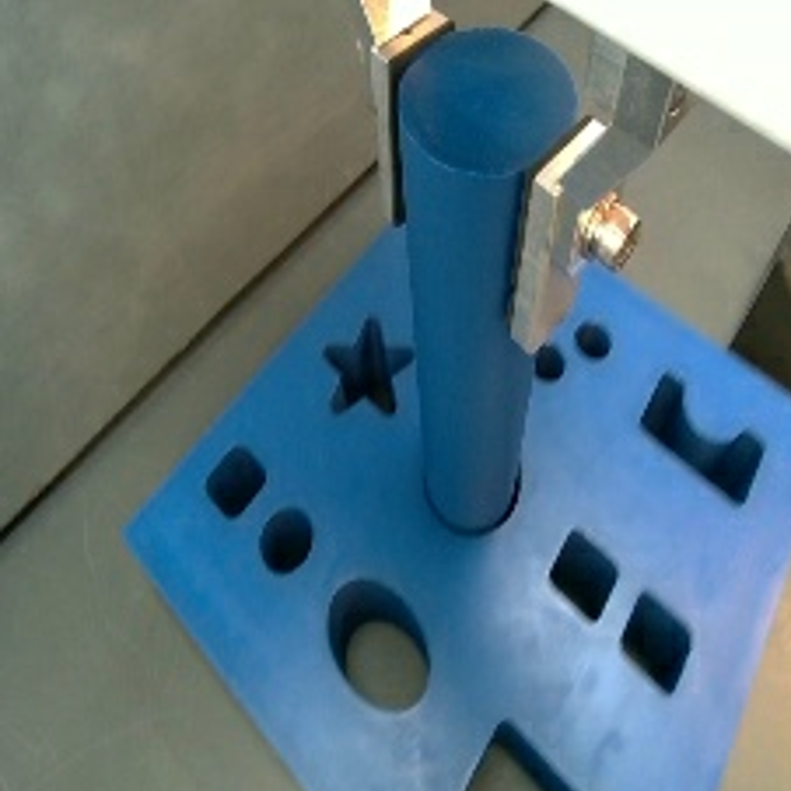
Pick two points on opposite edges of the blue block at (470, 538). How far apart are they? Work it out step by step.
Actual size ≈ 24.9 cm
Endpoints: (194, 451), (764, 632)
Apparent size = √((764 − 194)² + (632 − 451)²) = 598 px
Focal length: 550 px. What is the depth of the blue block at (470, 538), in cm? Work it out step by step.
Depth = focal length × actual size ÷ apparent size = 550 × 24.9 ÷ 598 = 22.9 cm
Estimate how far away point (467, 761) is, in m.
0.196
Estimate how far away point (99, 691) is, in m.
0.253
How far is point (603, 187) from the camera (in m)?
0.109
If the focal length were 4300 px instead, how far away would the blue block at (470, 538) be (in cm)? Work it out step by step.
Depth = focal length × actual size ÷ apparent size = 4300 × 24.9 ÷ 598 = 179.0 cm
